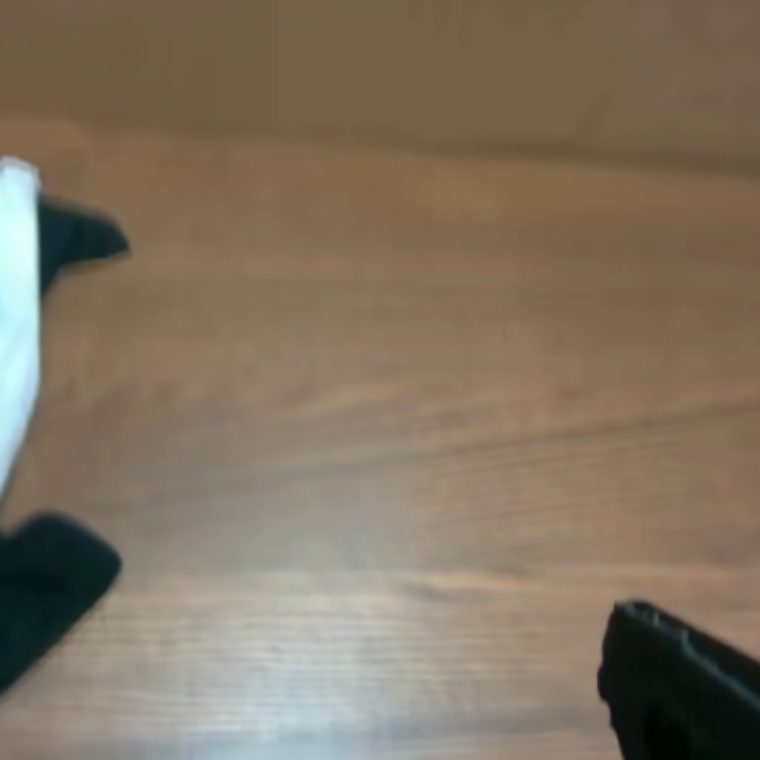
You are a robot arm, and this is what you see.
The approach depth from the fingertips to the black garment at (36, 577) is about 6.7 inches.
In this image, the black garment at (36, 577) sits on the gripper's left.
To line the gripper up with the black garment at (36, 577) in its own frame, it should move 4.4 inches left and 5.7 inches down.
